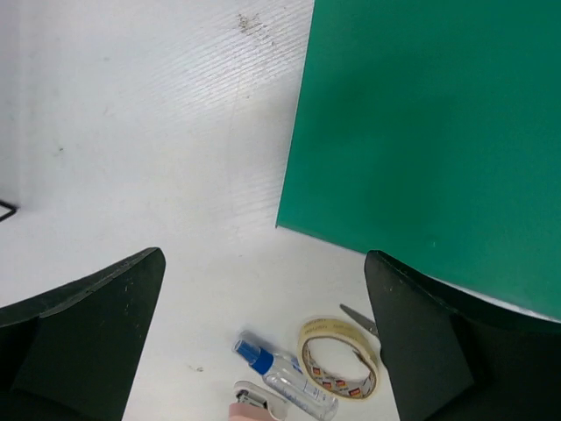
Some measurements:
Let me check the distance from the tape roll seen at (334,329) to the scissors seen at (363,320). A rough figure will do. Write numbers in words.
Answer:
One inch.
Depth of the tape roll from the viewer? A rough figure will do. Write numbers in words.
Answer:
Thirteen inches.
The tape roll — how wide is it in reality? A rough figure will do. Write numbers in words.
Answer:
Three inches.
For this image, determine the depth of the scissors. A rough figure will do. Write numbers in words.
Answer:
Thirteen inches.
